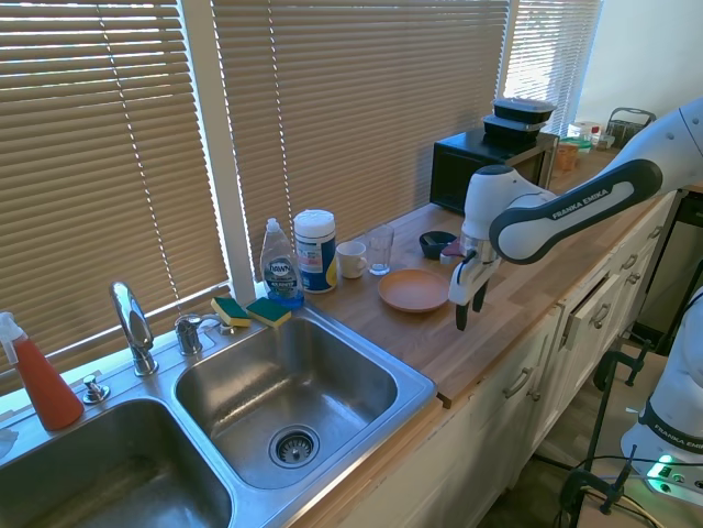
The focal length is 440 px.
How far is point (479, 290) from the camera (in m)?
0.994
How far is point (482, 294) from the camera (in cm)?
99.3
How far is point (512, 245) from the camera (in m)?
0.727
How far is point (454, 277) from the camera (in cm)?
85.7
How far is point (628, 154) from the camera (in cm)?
64.5
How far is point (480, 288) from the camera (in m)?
0.990
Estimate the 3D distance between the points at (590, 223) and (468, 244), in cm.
23.9
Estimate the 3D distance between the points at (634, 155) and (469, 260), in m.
0.319
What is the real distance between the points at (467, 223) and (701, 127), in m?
0.379
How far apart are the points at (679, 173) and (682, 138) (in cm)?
4.8
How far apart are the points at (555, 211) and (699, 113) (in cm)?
21.5
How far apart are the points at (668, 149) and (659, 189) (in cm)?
5.7
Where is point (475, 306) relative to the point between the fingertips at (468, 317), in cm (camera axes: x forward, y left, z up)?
2.6, -2.2, 2.2
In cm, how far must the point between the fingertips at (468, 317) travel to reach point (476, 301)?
4.4
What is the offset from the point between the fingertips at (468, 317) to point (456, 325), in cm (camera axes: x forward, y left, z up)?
-3.2, 3.5, -1.3
